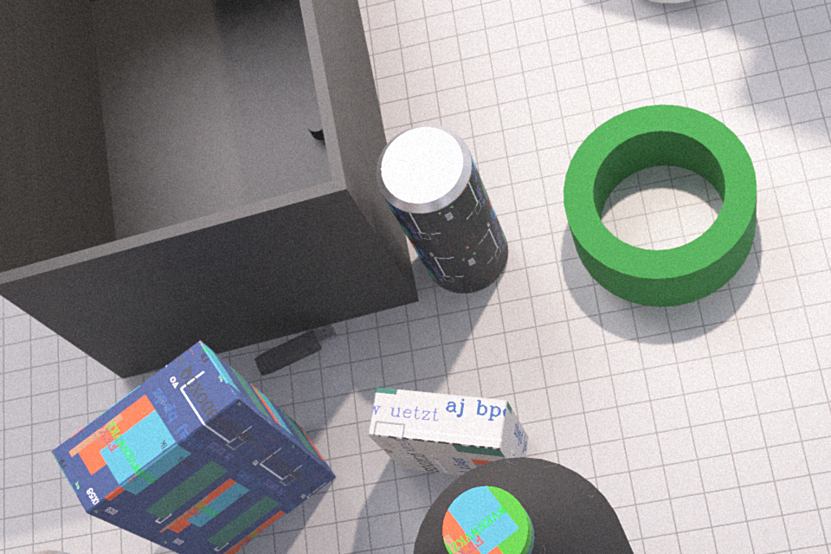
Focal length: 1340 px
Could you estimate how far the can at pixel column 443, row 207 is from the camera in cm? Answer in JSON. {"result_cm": 71.5}
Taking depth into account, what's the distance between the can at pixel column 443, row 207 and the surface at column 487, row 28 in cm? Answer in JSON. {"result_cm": 22.8}
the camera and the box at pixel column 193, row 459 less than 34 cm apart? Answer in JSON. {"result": false}
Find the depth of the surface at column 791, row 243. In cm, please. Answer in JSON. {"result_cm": 80.0}
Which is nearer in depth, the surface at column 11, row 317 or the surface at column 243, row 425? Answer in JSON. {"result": "surface at column 243, row 425"}
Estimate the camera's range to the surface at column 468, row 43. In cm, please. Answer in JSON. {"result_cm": 89.9}
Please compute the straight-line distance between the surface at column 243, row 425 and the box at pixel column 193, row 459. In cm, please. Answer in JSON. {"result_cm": 3.0}
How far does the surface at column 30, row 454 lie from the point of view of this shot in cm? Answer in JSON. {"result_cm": 86.2}
